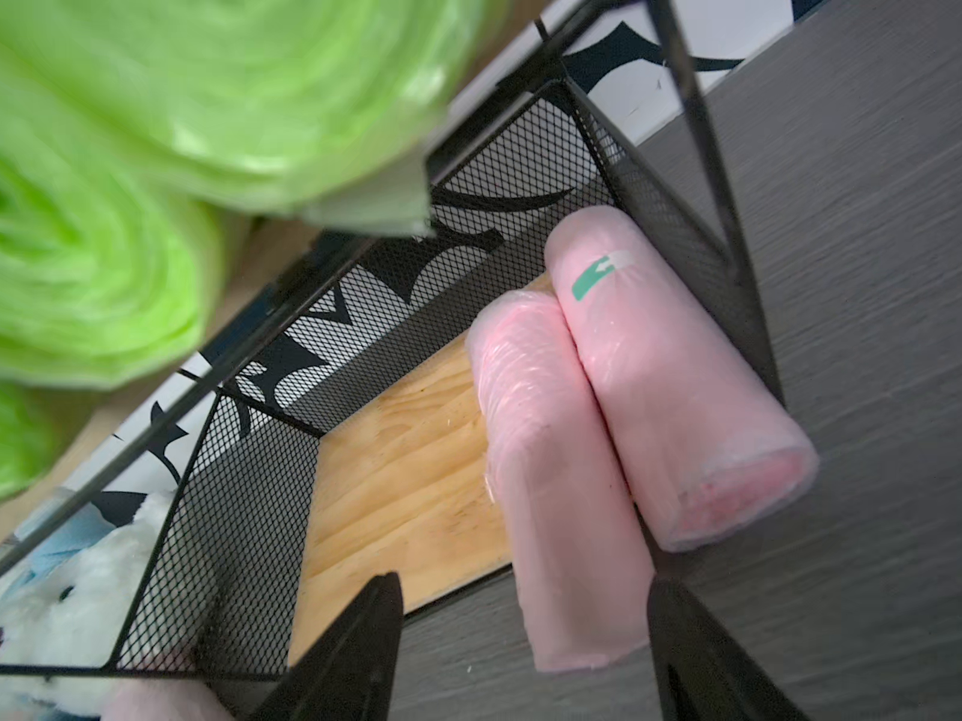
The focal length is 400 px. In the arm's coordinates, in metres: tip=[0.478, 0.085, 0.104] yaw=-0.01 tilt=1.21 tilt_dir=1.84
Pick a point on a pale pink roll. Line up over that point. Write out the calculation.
Pale pink roll: pixel (582, 564)
Going straight down, the gripper lands at: (593, 612)
Gap right in the picture ≈ -0.002 m
Gap up in the picture ≈ 0.011 m
Picture right, in the arm's axes = (cos(yaw), sin(yaw)) = (cos(-0.01), sin(-0.01)) = (1.000, -0.010)
Picture up, in the arm's axes = (-sin(yaw), cos(yaw)) = (0.010, 1.000)
Move = gap right × picture right + gap up × picture up = -0.002 × (1.000, -0.010) + 0.011 × (0.010, 1.000) = (-0.002, 0.011) m
Goal = tip + move = (0.478, 0.085) + (-0.002, 0.011) = (0.476, 0.096) m
Distance to move = √((-0.002)² + 0.011²) = 0.011 m
Lined up to begin with (within 0.02 m)? 0.011 < 0.02, so yes
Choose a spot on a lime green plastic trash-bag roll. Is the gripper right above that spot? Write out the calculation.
Lime green plastic trash-bag roll: pixel (101, 261)
Going straight down, the gripper lands at: (593, 612)
Gap right in the picture ≈ -0.001 m
Gap up in the picture ≈ 0.021 m
Picture right, in the arm's axes = (cos(yaw), sin(yaw)) = (cos(-0.01), sin(-0.01)) = (1.000, -0.010)
Picture up, in the arm's axes = (-sin(yaw), cos(yaw)) = (0.010, 1.000)
Move = gap right × picture right + gap up × picture up = -0.001 × (1.000, -0.010) + 0.021 × (0.010, 1.000) = (-0.001, 0.021) m
Goal = tip + move = (0.478, 0.085) + (-0.001, 0.021) = (0.477, 0.106) m
Distance to move = √((-0.001)² + 0.021²) = 0.021 m
Lined up (within 0.02 m)? 0.021 ≥ 0.02, so no
